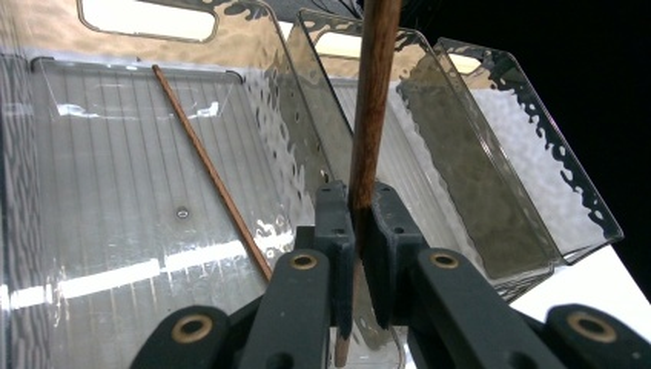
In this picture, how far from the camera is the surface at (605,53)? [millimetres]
Around 725 mm.

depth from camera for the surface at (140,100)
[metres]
The depth is 0.249 m.

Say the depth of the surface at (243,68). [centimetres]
Maybe 29.9 cm.

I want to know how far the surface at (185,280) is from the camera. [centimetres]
Somewhere near 20.8 cm.

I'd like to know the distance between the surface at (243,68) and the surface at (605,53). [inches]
It's about 32.7 in.

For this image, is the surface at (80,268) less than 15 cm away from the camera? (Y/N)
N

